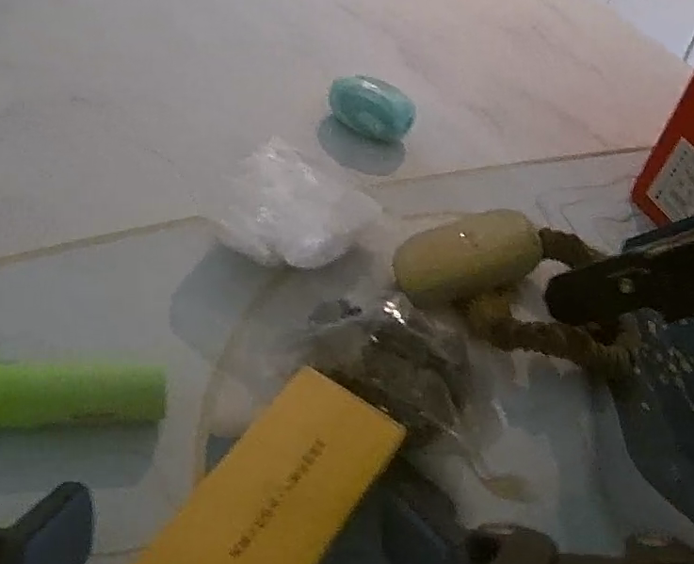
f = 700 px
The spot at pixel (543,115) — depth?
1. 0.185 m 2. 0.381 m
2.
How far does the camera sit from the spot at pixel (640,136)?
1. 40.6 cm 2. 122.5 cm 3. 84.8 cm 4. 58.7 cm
1.
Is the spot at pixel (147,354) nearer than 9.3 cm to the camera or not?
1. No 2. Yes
1.
